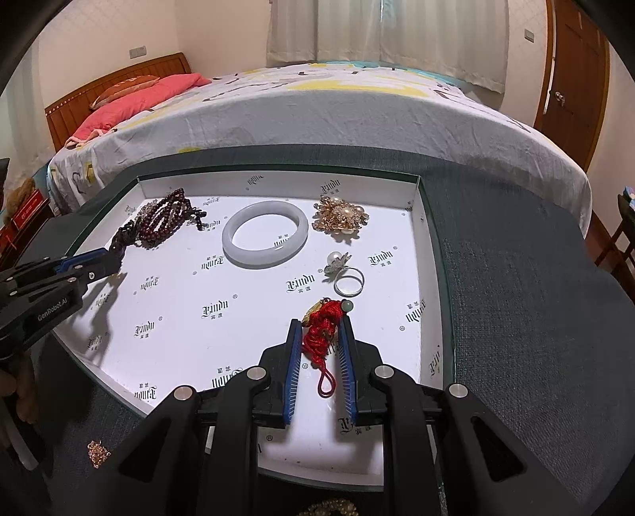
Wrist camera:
Question: In this image, would the tray seen at (181,316) be right or left of the gold brooch seen at (338,215)?
Answer: left

Question: As seen in the frame, should the tray seen at (181,316) be carried up or down to reach the gold brooch seen at (338,215)?
Answer: up

